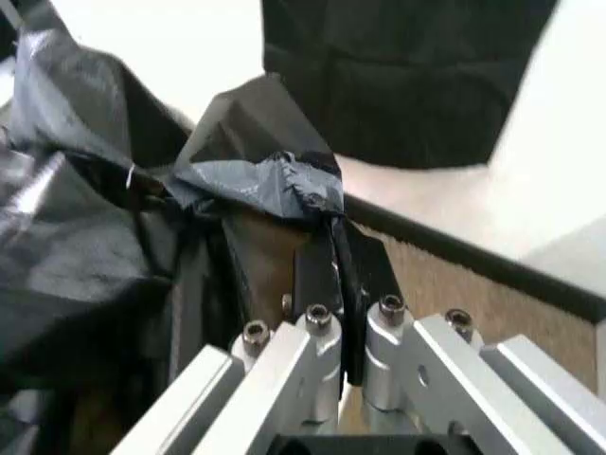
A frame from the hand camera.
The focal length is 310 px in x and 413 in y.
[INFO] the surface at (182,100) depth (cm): 53.6
